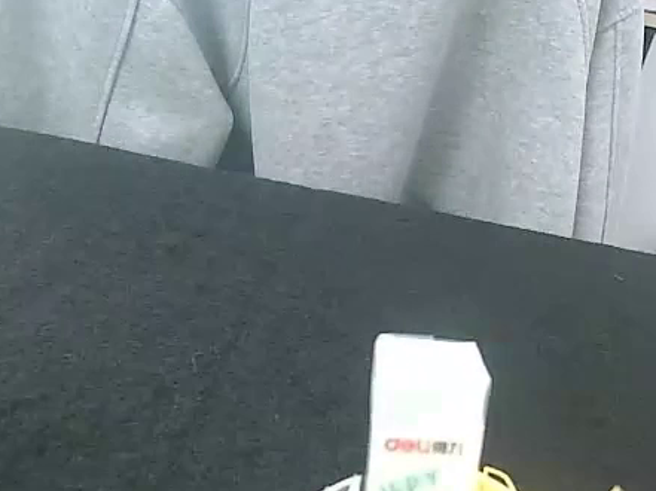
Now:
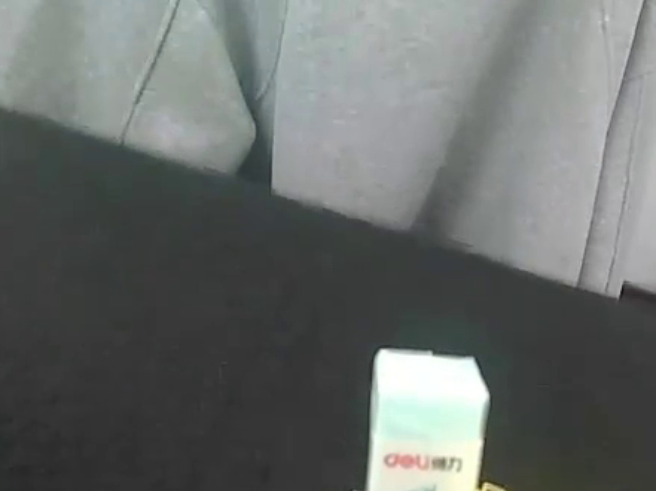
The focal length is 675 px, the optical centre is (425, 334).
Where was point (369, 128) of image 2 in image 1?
[345, 103]
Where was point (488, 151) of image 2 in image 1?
[467, 116]
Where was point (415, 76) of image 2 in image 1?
[386, 44]
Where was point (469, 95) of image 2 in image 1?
[442, 60]
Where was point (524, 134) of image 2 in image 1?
[502, 95]
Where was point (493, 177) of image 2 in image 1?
[475, 143]
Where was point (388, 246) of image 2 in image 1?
[375, 206]
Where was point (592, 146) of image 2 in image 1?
[572, 99]
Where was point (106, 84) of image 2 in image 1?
[75, 84]
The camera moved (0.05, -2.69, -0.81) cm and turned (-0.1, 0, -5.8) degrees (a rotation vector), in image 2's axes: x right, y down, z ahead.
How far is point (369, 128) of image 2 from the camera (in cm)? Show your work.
In image 1: (345, 103)
Lens distortion: small
Corrected for the turn = (345, 103) rotated by (0.1, 0, 5.8) degrees = (369, 95)
Parallax in y = 95 − 128 = -33 px
Pixels from centre = 95 − 334 = -239 px
Depth = (focal length × move down − pixels from centre × move ahead) ÷ parallax = (675 × (-2.69) − (-239) × (-0.81)) ÷ (-33) = (-1815.75 − 193.59) ÷ (-33) = -2009.34 ÷ (-33) = 60.9 cm
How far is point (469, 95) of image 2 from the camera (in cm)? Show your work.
In image 1: (442, 60)
Lens distortion: small
Corrected for the turn = (442, 60) rotated by (0.1, 0, 5.8) degrees = (470, 62)
Parallax in y = 62 − 95 = -33 px
Pixels from centre = 62 − 334 = -272 px
Depth = (focal length × move down − pixels from centre × move ahead) ÷ parallax = (675 × (-2.69) − (-272) × (-0.81)) ÷ (-33) = (-1815.75 − 220.32) ÷ (-33) = -2036.07 ÷ (-33) = 61.7 cm
